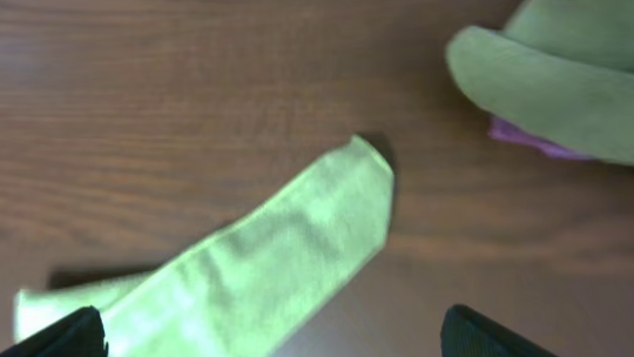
- Along the approach direction, how far is the purple cloth @ (506, 133) past the fingertips (m)?
- ~0.169 m
- The green cloth @ (197, 318): nearer than 0.4 m to the end effector's fingertips? Return a boolean.
- true
- Which way is the purple cloth @ (506, 133) from the fingertips, left or right, and how far (m)?
- right by 0.154 m
